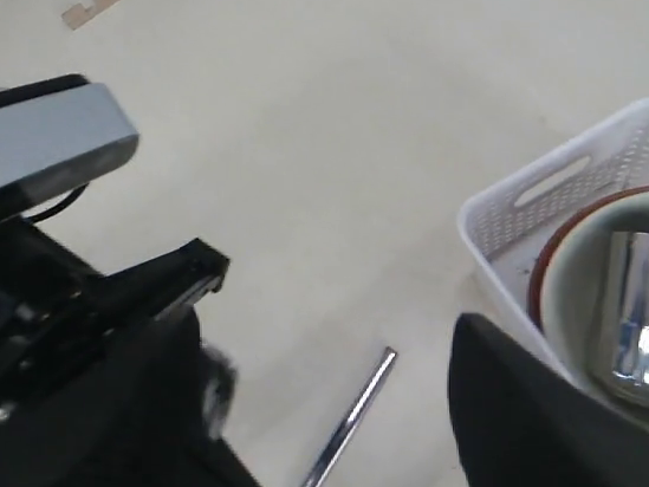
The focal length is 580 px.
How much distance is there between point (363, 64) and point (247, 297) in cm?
22.4

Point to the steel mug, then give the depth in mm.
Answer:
[643, 312], 295 mm

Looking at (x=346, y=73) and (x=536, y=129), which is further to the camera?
(x=346, y=73)

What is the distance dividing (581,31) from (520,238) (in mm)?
188

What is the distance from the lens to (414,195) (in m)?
0.444

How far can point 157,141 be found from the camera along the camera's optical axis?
51.8 cm

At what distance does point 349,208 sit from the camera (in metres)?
0.452

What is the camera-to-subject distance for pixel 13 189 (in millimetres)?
147

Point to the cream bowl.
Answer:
(578, 287)

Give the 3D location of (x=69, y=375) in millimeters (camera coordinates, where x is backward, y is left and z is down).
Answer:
(-160, 69, 35)

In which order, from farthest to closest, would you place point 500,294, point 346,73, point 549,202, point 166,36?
point 166,36 → point 346,73 → point 549,202 → point 500,294

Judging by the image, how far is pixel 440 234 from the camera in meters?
0.429

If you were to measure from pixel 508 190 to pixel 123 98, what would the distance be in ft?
1.240

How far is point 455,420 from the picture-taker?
0.390 feet

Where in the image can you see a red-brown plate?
(539, 277)

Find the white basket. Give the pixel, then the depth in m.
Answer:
(549, 193), 0.370 m

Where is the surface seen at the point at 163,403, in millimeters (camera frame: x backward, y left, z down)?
(-99, 27, 27)

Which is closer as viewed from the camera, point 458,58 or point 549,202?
point 549,202

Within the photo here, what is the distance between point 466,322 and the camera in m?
0.114

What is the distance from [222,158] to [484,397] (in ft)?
1.380

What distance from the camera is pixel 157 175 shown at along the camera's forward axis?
50.4 centimetres
